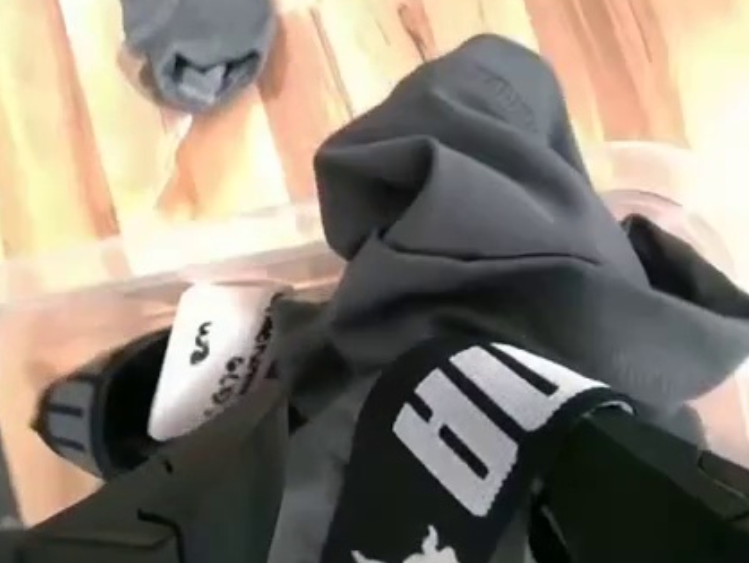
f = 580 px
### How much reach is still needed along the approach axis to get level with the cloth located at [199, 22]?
8.0 inches

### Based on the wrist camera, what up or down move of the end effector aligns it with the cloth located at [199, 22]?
3.3 inches up

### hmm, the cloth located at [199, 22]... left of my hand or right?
Left

